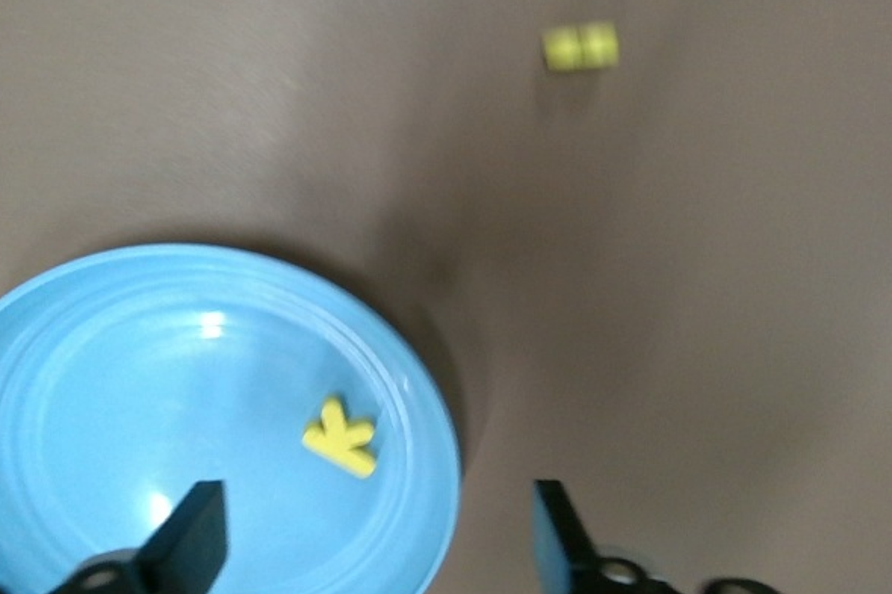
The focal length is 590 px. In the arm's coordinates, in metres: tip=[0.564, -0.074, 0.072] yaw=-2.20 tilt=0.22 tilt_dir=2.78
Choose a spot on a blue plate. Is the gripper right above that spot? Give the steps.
Blue plate: pixel (111, 407)
Where the gripper would land: (380, 387)
Gap right in the picture ≈ -0.106 m
Gap up in the picture ≈ -0.006 m
Picture right, in the arm's axes = (cos(yaw), sin(yaw)) = (cos(-2.20), sin(-2.20)) = (-0.589, -0.808)
Picture up, in the arm's axes = (-sin(yaw), cos(yaw)) = (0.808, -0.589)
Move = gap right * picture right + gap up * picture up = -0.106 * (-0.589, -0.808) + (-0.006) * (0.808, -0.589) = (0.058, 0.089) m
Goal = tip + move = (0.564, -0.074) + (0.058, 0.089) = (0.622, 0.015) m
Distance to move = sqrt(0.058^2 + 0.089^2) = 0.106 m
Lined up (within 0.02 m)? 0.106 >= 0.02, so no
